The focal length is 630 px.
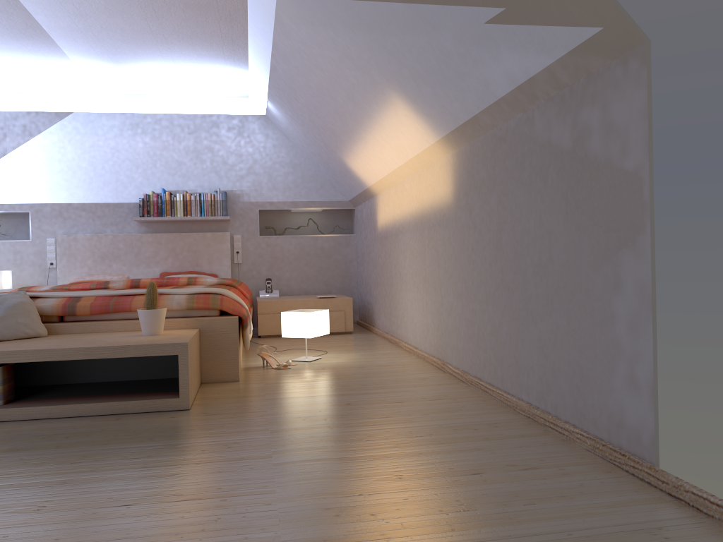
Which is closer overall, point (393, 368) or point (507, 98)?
point (507, 98)

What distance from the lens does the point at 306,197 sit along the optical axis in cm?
657

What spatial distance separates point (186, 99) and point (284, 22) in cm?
280

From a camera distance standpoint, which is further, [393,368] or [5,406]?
[393,368]

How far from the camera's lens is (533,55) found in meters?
2.20

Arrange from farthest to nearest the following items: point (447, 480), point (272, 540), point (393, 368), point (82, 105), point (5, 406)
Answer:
point (82, 105)
point (393, 368)
point (5, 406)
point (447, 480)
point (272, 540)

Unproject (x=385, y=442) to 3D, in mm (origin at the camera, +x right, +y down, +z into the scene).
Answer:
(87, 611, 2227)

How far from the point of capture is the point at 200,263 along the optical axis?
6290 millimetres

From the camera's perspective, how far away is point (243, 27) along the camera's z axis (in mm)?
4553

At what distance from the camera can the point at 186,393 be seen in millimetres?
2816

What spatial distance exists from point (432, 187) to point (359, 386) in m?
1.33

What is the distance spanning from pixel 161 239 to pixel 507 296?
437 cm

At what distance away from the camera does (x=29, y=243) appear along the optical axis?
6.11 meters

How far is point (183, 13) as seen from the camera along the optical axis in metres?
4.28

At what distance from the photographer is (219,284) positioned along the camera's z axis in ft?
17.5

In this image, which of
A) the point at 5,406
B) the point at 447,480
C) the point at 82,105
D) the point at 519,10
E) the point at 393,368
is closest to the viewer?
the point at 447,480

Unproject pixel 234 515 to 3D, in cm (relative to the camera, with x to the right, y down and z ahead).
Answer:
(-33, 63, 161)

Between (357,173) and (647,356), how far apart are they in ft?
12.8

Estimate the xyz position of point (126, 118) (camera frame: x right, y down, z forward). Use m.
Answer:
(-2.35, -1.52, 6.25)

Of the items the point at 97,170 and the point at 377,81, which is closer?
the point at 377,81

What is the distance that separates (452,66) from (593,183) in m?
0.96

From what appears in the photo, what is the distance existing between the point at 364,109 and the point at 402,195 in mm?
798

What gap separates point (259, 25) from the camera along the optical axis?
14.2ft
